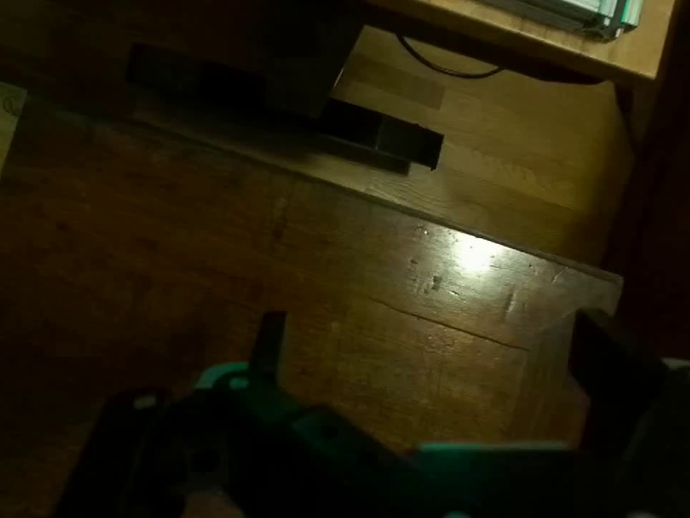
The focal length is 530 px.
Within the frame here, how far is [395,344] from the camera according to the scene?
1.227 ft

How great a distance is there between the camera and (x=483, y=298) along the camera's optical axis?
0.381 m

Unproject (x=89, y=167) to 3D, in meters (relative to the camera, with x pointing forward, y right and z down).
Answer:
(0.346, -0.169, -0.061)

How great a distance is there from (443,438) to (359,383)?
0.074 metres

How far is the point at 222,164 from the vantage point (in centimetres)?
35.8

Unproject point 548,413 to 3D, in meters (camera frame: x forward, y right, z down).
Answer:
(0.390, 0.149, 0.113)

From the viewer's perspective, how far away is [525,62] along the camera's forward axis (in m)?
0.408

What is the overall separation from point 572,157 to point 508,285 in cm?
90.8

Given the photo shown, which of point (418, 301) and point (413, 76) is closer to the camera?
point (418, 301)

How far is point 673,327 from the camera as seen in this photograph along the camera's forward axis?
0.908 m

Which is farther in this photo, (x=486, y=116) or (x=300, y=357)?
(x=486, y=116)

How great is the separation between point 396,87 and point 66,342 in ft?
3.036

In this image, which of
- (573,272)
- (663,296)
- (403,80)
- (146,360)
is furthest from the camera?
(403,80)

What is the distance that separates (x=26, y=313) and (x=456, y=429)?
304mm

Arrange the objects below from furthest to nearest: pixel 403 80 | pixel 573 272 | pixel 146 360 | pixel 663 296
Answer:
pixel 403 80 → pixel 663 296 → pixel 573 272 → pixel 146 360

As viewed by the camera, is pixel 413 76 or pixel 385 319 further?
pixel 413 76

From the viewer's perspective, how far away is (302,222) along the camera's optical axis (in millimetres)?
364

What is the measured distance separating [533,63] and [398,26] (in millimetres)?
107

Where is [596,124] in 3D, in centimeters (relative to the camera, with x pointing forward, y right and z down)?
(117.6, 55.5, -29.6)

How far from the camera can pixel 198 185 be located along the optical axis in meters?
0.355

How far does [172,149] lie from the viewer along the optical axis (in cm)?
35.4

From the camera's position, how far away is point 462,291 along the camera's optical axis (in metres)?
0.379

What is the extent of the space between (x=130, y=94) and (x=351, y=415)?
2.984ft
